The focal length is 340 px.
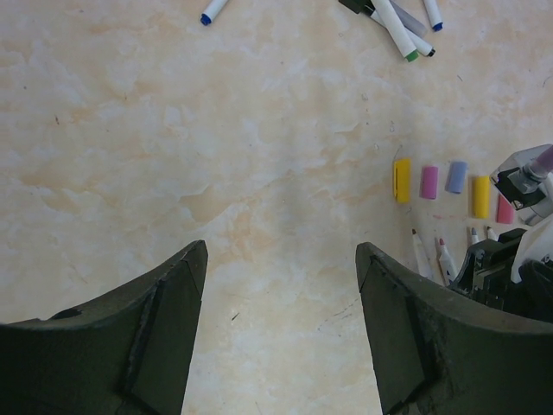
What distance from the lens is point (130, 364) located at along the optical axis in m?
0.075

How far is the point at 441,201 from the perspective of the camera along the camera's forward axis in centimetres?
32.8

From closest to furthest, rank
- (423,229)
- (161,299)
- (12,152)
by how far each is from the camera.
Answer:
(161,299) → (12,152) → (423,229)

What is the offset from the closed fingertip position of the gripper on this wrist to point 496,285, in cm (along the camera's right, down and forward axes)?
(12.5, 2.6, 4.6)

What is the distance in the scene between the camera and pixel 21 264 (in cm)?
26.3

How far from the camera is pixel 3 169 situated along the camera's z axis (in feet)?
0.860

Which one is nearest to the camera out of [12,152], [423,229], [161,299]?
[161,299]

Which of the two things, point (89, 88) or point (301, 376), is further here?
point (301, 376)

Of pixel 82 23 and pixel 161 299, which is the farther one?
pixel 82 23

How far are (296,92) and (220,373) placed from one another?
257 millimetres

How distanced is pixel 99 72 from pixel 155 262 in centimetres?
16.4

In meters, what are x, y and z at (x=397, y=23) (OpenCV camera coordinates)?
(0.104, -0.165, 0.300)

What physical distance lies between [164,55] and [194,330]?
0.244m

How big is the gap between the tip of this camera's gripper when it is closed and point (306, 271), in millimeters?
160

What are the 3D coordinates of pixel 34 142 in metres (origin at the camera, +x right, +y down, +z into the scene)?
(-0.197, -0.052, 0.266)

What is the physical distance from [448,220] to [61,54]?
37.2 centimetres

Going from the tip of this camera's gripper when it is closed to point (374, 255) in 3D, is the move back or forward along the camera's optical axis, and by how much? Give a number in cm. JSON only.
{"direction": "back", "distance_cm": 2.6}

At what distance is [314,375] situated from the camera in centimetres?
30.4

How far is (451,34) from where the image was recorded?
0.333m

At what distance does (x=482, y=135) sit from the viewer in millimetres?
337

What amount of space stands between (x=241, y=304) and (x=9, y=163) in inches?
8.55

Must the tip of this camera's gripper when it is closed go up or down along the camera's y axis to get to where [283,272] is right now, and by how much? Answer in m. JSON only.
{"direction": "down", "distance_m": 0.038}

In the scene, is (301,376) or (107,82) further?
(301,376)

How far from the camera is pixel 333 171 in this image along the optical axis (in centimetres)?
30.9

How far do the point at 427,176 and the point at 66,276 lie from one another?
32.8 cm

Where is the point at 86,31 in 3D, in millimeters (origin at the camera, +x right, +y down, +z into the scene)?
(-160, -145, 274)

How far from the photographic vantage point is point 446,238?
1.077ft
